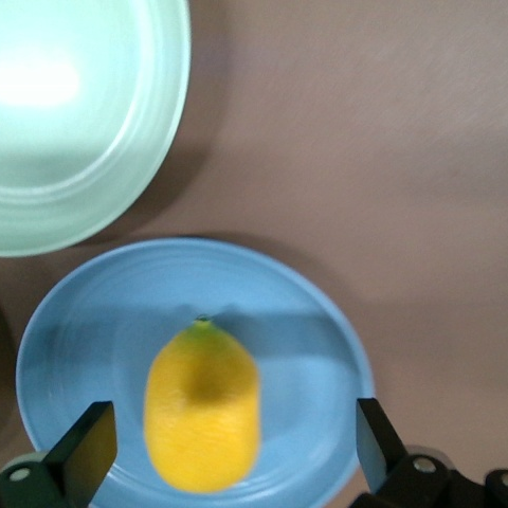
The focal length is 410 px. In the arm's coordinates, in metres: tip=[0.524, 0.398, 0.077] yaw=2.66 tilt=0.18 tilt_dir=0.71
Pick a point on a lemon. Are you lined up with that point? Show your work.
Lemon: pixel (201, 402)
Where the gripper would land: (247, 352)
Offset right in the picture ≈ -0.019 m
Offset up in the picture ≈ -0.012 m
Picture right, in the arm's axes = (cos(yaw), sin(yaw)) = (cos(2.66), sin(2.66)) = (-0.886, 0.463)
Picture up, in the arm's axes = (-sin(yaw), cos(yaw)) = (-0.463, -0.886)
Move = offset right * picture right + offset up * picture up = -0.019 * (-0.886, 0.463) + (-0.012) * (-0.463, -0.886) = (0.022, 0.002) m
Target = tip + move = (0.524, 0.398) + (0.022, 0.002) = (0.546, 0.400) m
Length of the move = sqrt(0.022^2 + 0.002^2) = 0.022 m
Lined up (within 0.02 m)? 0.022 >= 0.02, so no
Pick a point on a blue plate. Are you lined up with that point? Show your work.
Blue plate: pixel (95, 333)
Where the gripper would land: (247, 352)
Offset right in the picture ≈ -0.092 m
Offset up in the picture ≈ -0.007 m (as if seen from straight overhead; perspective puts the point's pixel above the landing spot)
Picture right, in the arm's axes = (cos(yaw), sin(yaw)) = (cos(2.66), sin(2.66)) = (-0.886, 0.463)
Picture up, in the arm's axes = (-sin(yaw), cos(yaw)) = (-0.463, -0.886)
Move = offset right * picture right + offset up * picture up = -0.092 * (-0.886, 0.463) + (-0.007) * (-0.463, -0.886) = (0.085, -0.036) m
Target = tip + move = (0.524, 0.398) + (0.085, -0.036) = (0.609, 0.362) m
Length of the move = sqrt(0.085^2 + (-0.036)^2) = 0.092 m
Lined up (within 0.02 m)? 0.092 >= 0.02, so no
